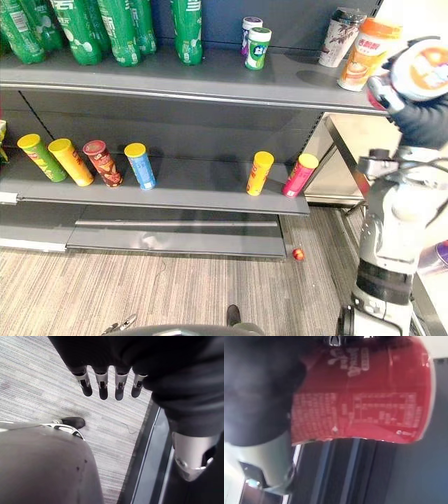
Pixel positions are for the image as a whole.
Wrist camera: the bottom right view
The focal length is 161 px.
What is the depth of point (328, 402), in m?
0.078
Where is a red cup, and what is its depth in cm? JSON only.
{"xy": [367, 390], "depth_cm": 7.4}
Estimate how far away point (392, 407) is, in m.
0.075
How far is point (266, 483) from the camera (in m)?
0.078
